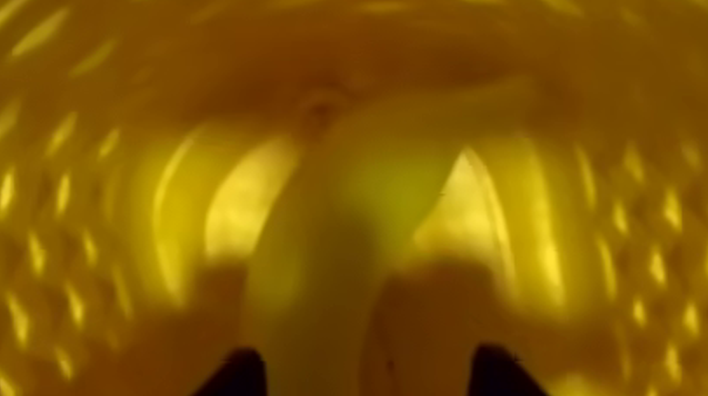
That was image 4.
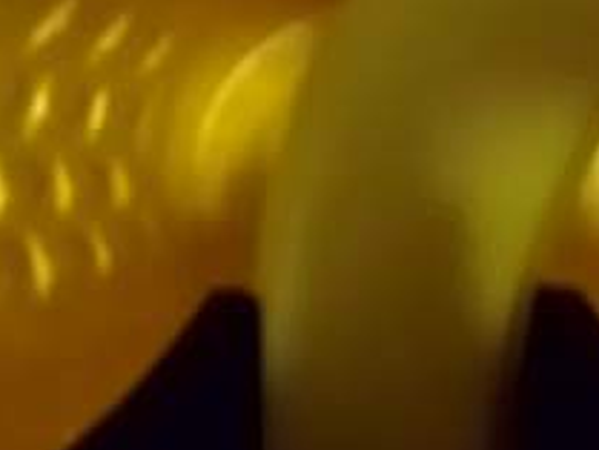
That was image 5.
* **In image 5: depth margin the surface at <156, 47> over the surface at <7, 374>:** 4.3 cm
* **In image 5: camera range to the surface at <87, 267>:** 22.2 cm
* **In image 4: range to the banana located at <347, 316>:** 20.1 cm
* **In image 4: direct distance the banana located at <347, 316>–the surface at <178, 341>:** 5.2 cm
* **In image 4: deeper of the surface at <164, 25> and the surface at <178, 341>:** The surface at <178, 341>
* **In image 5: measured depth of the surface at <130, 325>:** 23.5 cm
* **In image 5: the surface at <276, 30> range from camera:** 25.2 cm
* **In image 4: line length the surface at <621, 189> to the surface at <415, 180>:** 6.1 cm
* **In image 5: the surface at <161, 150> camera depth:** 25.3 cm
